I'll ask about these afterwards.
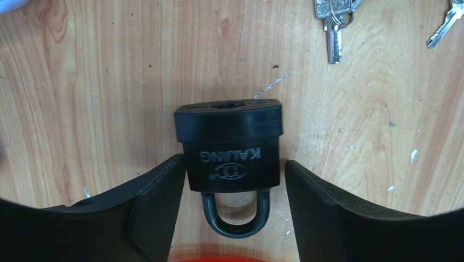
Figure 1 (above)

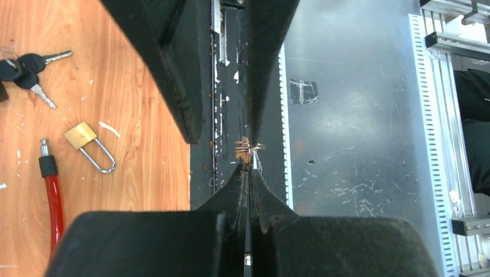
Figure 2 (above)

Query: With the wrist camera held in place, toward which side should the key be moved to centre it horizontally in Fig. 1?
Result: left
